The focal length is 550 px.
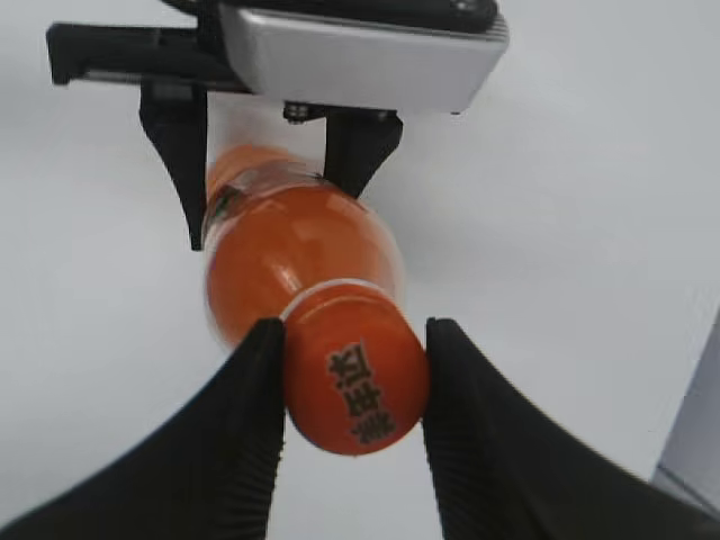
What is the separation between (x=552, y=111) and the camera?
361 millimetres

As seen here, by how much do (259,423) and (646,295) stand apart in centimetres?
38.7

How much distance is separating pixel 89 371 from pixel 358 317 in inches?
10.87

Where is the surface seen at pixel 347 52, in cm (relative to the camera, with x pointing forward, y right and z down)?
(13.2, -0.4, -4.7)

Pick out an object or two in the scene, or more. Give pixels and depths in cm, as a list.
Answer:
- orange cap [359,383]: 10.5 cm

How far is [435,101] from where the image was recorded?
149mm

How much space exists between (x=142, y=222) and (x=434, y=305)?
0.189 metres

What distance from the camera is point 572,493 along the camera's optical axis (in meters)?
0.063

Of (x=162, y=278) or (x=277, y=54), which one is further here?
(x=162, y=278)

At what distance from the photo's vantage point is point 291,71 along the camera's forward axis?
134 mm

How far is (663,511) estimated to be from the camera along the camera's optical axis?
0.192ft

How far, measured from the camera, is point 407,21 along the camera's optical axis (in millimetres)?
129

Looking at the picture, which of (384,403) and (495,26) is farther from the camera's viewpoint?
(495,26)

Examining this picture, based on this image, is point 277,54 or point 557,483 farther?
point 277,54

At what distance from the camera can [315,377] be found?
0.105m

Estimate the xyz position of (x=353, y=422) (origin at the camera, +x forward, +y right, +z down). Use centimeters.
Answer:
(10.6, -0.2, 3.3)

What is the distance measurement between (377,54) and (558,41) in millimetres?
264

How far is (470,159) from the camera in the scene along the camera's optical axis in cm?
35.4
